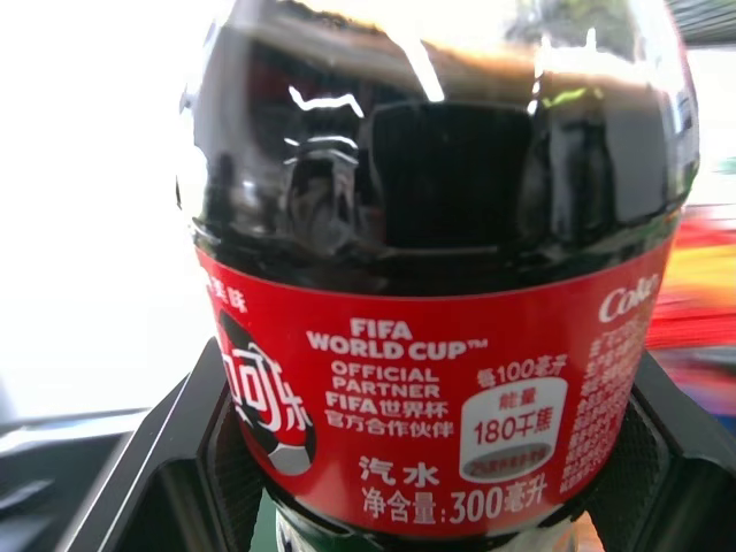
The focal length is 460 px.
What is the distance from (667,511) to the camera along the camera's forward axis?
0.194 feet

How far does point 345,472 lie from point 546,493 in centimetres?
2.7

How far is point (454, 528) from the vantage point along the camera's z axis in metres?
0.058

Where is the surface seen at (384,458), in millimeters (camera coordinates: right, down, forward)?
(2, 22, 55)

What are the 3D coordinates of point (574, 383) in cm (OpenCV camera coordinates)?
(2.5, 1.2, 5.4)

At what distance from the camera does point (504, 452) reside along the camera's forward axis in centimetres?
5.4

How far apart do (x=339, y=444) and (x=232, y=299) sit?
0.072 ft

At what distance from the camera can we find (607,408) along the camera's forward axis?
0.058 m

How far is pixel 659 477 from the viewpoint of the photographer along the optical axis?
0.058 metres

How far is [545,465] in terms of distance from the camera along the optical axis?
0.057m

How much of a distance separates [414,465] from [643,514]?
35 mm

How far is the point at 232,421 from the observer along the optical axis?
0.215 feet

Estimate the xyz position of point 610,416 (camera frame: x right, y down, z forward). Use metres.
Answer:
(0.032, 0.018, 0.059)

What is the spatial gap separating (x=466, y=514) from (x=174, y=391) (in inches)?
1.81

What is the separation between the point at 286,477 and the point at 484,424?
1.07 inches

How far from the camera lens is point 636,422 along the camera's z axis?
2.50 inches

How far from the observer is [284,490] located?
6.2cm

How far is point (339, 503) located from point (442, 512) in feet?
0.043
